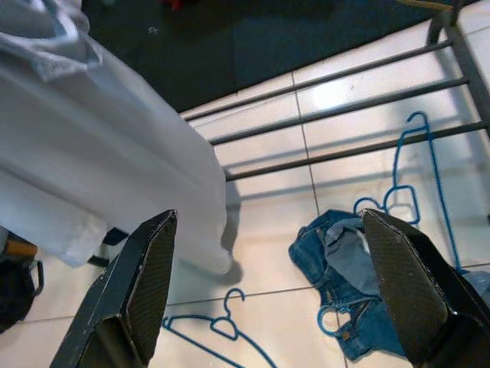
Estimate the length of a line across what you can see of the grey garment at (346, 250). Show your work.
Physical span ≈ 13.7 cm
Endpoints: (338, 220), (357, 289)
Apparent span = √((357 - 338)² + (289 - 220)²) = 72 px
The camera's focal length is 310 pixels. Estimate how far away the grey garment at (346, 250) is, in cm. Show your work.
Depth = focal length × physical span / apparent span = 310 × 13.7 / 72 = 59.0 cm
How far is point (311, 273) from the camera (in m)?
0.666
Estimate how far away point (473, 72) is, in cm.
63.1
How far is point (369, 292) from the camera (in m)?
0.589
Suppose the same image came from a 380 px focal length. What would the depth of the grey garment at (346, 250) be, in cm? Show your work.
Depth = focal length × physical span / apparent span = 380 × 13.7 / 72 = 72.3 cm
